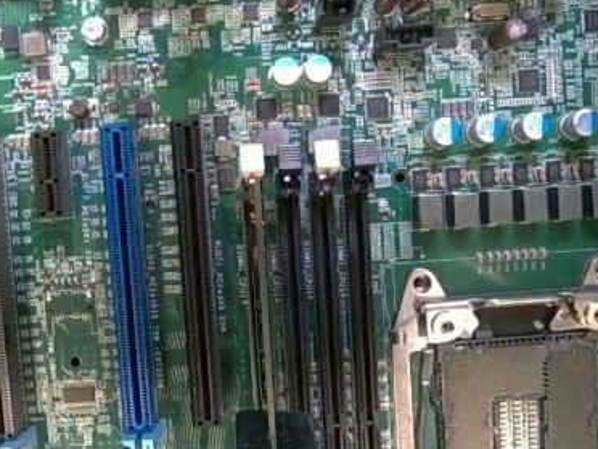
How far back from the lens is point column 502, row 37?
Approximately 19.6 centimeters.
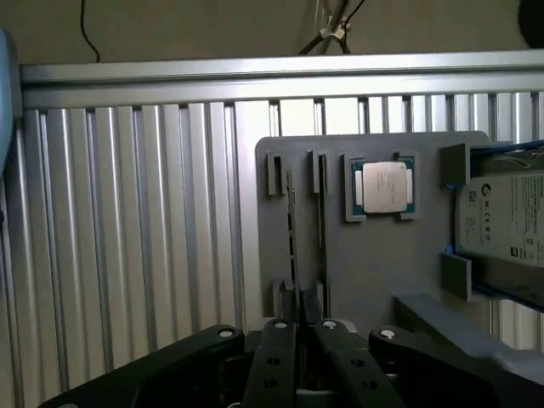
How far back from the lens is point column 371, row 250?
Approximately 29.6 centimeters.
